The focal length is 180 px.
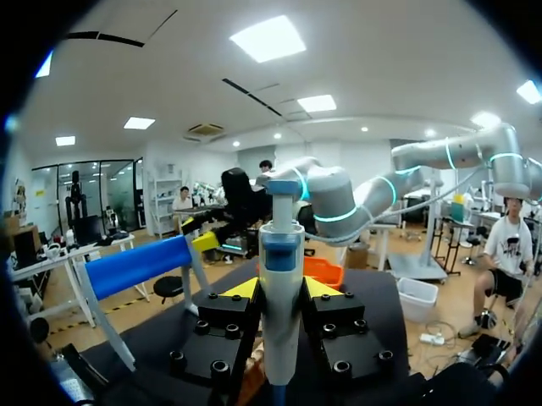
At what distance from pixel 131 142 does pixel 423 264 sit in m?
6.595

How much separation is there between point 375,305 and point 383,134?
16.192 ft

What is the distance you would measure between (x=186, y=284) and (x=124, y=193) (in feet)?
19.379

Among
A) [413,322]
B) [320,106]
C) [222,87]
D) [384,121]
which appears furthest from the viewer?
[384,121]

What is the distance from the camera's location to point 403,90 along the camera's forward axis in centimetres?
178.2

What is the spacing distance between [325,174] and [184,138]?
16.204 ft

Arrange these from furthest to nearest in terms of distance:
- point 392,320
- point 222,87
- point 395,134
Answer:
point 395,134, point 222,87, point 392,320

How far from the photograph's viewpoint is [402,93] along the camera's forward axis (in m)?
1.892

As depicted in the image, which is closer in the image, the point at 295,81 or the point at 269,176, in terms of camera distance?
the point at 269,176

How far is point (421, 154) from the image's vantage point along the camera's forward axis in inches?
16.17

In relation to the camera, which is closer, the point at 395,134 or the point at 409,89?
the point at 409,89

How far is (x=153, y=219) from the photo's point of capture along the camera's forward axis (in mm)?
3940

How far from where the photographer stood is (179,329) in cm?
36.7

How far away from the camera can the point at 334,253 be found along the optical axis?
2.884 m

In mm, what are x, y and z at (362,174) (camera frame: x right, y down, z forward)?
(2436, -1072, 4792)

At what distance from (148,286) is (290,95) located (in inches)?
137.78

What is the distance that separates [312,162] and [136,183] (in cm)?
613.1

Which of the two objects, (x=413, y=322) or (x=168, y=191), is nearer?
(x=413, y=322)

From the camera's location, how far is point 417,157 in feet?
1.400

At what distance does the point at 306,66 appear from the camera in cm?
166.0

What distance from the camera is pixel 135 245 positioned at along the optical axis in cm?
308.9

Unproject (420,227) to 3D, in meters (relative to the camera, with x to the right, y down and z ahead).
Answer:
(3.877, 0.459, 3.826)

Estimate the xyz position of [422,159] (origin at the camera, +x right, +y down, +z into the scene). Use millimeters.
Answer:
(447, -163, 415)
